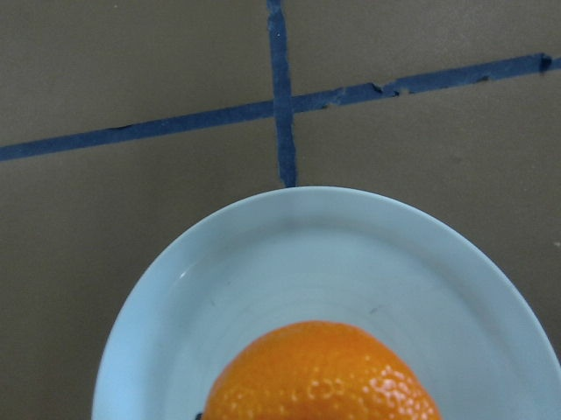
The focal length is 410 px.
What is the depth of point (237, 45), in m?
0.234
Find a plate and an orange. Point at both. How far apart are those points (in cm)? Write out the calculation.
Plate: pixel (283, 257), depth ≈ 19.4 cm
Orange: pixel (312, 369), depth ≈ 12.5 cm
Offset in the image plane ≈ 2.8 cm
Depth offset = 19.4 − 12.5 = 6.9 cm
Straight-line distance = √(offset in the image plane² + depth offset²) = √(2.8² + 6.9²) = 7.4 cm
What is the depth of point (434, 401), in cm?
16.4
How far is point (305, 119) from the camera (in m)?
0.213
